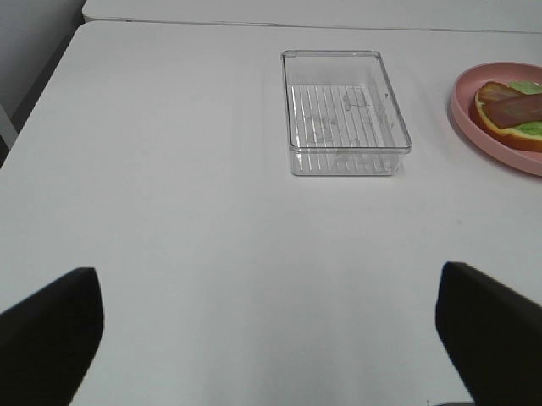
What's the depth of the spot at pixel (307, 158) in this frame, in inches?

18.5 inches

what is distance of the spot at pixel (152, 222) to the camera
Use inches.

17.0 inches

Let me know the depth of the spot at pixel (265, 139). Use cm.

52.1 centimeters

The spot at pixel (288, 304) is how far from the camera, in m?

0.377 meters

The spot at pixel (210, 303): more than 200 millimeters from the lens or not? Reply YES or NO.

YES

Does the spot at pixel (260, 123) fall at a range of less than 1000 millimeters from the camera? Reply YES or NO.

YES

